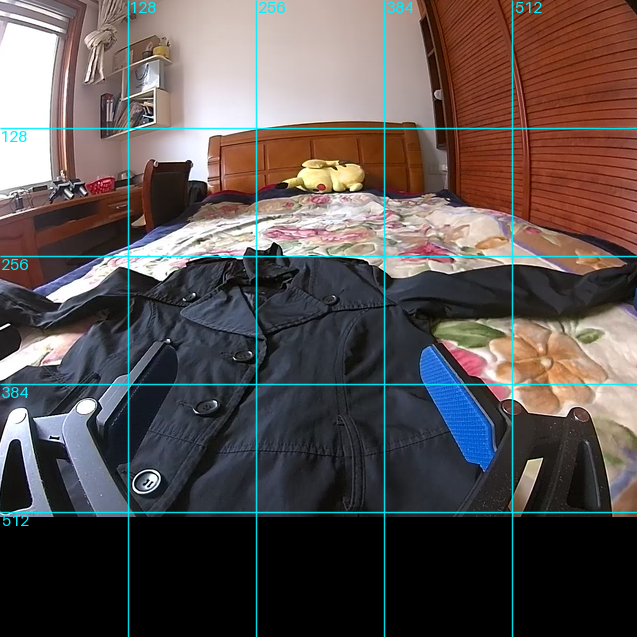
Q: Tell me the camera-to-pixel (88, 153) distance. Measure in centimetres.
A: 99.1
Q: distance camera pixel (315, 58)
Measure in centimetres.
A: 115.2
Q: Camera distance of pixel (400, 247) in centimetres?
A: 45.0
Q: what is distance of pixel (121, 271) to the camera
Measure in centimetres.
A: 29.4
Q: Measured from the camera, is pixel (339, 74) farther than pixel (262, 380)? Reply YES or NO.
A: YES
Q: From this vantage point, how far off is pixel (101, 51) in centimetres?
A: 80.6
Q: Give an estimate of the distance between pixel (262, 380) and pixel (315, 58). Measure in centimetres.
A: 143.1
